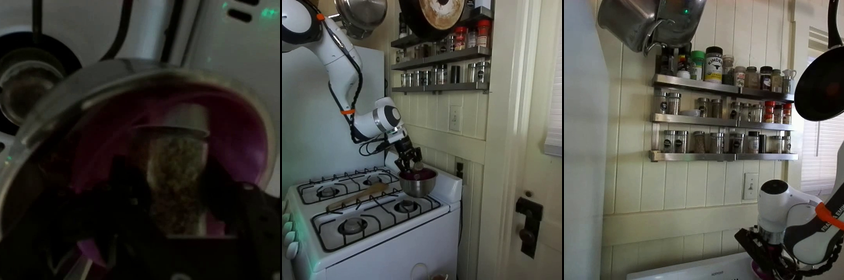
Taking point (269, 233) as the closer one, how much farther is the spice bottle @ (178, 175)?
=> Depth difference is 5.2cm.
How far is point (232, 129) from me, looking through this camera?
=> The depth is 17.3cm.
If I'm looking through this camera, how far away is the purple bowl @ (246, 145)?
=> The purple bowl @ (246, 145) sits about 17.9cm away.
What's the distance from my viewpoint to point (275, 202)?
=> Its depth is about 12.8cm.
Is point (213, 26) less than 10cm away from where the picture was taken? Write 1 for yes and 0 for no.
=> 0
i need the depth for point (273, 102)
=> Around 21.9cm.
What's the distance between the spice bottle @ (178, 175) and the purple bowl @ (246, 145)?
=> 5.7cm or so.
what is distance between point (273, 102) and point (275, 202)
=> About 11.3cm apart.
